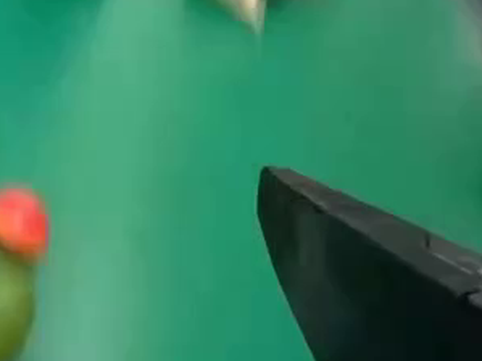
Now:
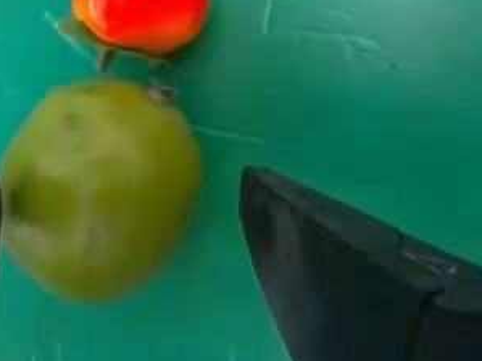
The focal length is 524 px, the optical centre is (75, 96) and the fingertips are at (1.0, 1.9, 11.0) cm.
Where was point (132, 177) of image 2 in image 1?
[9, 315]
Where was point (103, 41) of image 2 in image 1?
[4, 248]
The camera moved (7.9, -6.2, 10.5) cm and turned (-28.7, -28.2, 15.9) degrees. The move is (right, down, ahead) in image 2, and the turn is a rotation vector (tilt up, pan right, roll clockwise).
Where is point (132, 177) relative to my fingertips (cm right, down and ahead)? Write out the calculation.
In image 1: (9, 315)
Lens distortion: small
Corrected for the turn = (9, 315) rotated by (28.7, 28.2, -15.9) degrees = (301, 17)
Shift in x = 301 − 132 = 169 px
Pixels from centre = 301 − 75 = 226 px
Depth = (focal length × move right − pixels from centre × move ahead) / shift = (524 × 7.9 − 226 × 10.5) / 169 = (4139.6 − 2373) / 169 = 1766.6 / 169 = 10.5 cm
Right of the camera = (x − centre x) × depth / focal length = (132 − 75) × 10.5 / 524 = 1.1 cm
Down from the camera = (y − centre y) × depth / focal length = (177 − 96) × 10.5 / 524 = 1.6 cm
Offset = (right, down, depth) − fingertips = (1.1, 1.6, 10.5) − (1.0, 1.9, 11.0) = (0.1, -0.3, -0.5) cm
Is that point where the fingertips would close? yes
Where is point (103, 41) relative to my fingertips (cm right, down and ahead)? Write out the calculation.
In image 1: (4, 248)
Lens distortion: small
Corrected for the turn = (4, 248) rotated by (28.7, 28.2, -15.9) degrees = (281, -46)
Shift in x = 281 − 103 = 178 px
Pixels from centre = 281 − 75 = 206 px
Depth = (focal length × move right − pixels from centre × move ahead) / shift = (524 × 7.9 − 206 × 10.5) / 178 = (4139.6 − 2163) / 178 = 1976.6 / 178 = 11.1 cm
Right of the camera = (x − centre x) × depth / focal length = (103 − 75) × 11.1 / 524 = 0.6 cm
Down from the camera = (y − centre y) × depth / focal length = (41 − 96) × 11.1 / 524 = -1.2 cm
Offset = (right, down, depth) − fingertips = (0.6, -1.2, 11.1) − (1.0, 1.9, 11.0) = (-0.4, -3.1, 0.1) cm
Is that point where the fingertips would close? no
